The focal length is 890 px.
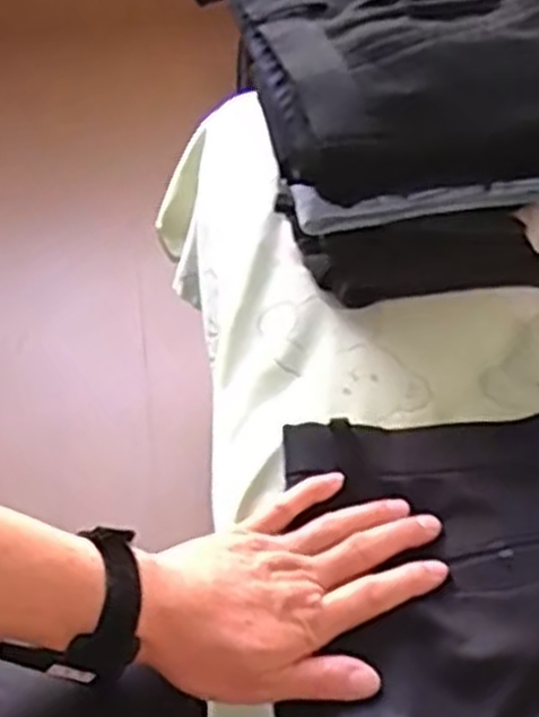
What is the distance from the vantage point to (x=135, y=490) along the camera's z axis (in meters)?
1.697

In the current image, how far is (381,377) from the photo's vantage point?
0.628 metres

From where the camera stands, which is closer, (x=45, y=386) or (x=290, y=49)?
(x=290, y=49)

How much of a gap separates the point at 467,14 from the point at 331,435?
30.2 centimetres

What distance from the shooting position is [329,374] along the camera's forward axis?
631 millimetres

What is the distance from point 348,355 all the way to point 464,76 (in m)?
0.201

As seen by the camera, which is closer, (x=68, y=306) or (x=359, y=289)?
(x=359, y=289)

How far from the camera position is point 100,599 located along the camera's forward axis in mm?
433

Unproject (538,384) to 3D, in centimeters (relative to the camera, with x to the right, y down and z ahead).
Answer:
(19.2, 1.9, 63.5)

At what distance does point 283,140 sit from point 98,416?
4.027 ft

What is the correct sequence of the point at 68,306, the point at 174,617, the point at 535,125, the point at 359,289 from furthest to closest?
the point at 68,306, the point at 359,289, the point at 535,125, the point at 174,617

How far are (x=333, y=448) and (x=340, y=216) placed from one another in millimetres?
182

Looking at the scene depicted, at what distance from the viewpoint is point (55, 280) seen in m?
1.788

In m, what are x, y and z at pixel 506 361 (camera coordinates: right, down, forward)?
(0.171, 0.003, 0.644)

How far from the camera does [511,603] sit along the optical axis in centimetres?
50.7

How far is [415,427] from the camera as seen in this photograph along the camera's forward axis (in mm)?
606

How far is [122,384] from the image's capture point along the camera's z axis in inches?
67.00

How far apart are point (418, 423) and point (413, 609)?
141 mm

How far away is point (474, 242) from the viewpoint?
2.209 feet

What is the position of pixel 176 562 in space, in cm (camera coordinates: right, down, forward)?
(-5.2, 11.5, 49.8)

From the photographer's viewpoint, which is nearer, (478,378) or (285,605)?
(285,605)

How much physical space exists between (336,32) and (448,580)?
37.0 centimetres

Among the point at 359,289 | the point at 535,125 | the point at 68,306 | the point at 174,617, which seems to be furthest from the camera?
the point at 68,306
